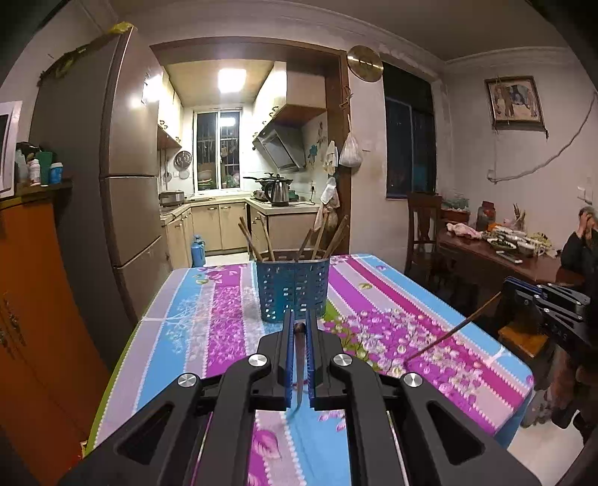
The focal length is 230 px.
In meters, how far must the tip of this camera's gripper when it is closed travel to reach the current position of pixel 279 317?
0.37

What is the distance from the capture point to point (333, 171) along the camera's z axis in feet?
5.42

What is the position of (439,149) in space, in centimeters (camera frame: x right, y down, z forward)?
(153.9, -114.3, 196.9)

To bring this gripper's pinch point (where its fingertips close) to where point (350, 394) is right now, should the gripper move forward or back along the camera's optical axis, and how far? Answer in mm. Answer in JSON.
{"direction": "back", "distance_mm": 66}

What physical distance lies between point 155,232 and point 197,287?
27.24 inches

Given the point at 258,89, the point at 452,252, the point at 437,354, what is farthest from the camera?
the point at 258,89

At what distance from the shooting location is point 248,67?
1.83m

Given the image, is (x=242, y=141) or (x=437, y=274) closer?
(x=437, y=274)

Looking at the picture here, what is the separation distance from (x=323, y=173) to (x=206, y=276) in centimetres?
161.7

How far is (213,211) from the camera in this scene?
301.5cm

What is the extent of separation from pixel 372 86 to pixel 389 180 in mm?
854

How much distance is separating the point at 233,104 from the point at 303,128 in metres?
1.64

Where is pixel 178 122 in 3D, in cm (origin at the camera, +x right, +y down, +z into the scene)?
(-166.9, -184.4, 249.0)

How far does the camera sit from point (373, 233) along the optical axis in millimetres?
1843

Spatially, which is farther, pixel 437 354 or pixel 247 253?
pixel 247 253

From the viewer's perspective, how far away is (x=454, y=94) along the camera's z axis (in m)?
1.61

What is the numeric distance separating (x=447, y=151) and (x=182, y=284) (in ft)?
8.73

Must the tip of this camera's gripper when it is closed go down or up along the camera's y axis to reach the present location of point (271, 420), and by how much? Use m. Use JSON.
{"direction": "down", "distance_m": 0.195}

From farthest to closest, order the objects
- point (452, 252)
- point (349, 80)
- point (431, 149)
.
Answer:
point (431, 149), point (349, 80), point (452, 252)

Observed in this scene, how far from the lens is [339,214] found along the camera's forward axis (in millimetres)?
1757

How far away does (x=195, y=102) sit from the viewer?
2649mm

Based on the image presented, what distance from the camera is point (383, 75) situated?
1535 millimetres

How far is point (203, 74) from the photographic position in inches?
71.85

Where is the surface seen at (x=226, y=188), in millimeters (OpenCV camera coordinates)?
(-1160, -1078, 3502)

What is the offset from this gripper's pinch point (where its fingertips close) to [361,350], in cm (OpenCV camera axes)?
(12.0, 14.5, 26.8)

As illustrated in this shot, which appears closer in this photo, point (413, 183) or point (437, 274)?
point (437, 274)

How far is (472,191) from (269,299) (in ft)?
7.80
